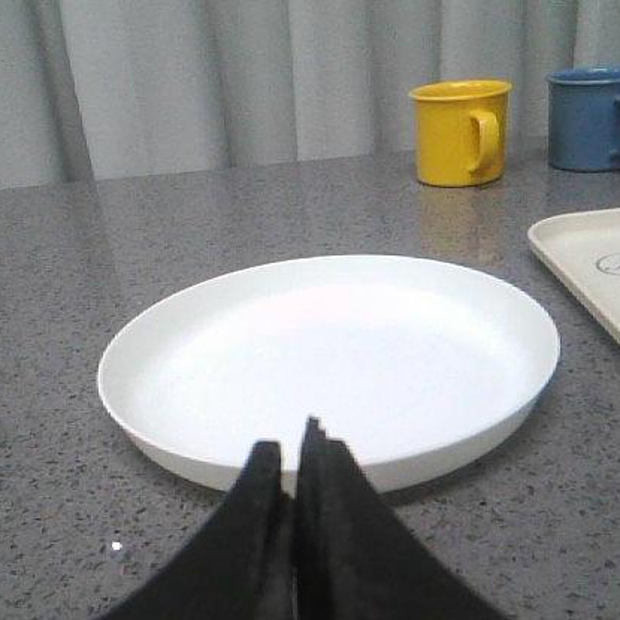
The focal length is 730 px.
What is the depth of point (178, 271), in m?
0.459
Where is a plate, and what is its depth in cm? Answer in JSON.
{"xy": [332, 368], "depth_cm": 31.7}
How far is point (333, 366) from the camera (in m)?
0.318
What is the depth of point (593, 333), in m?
0.327
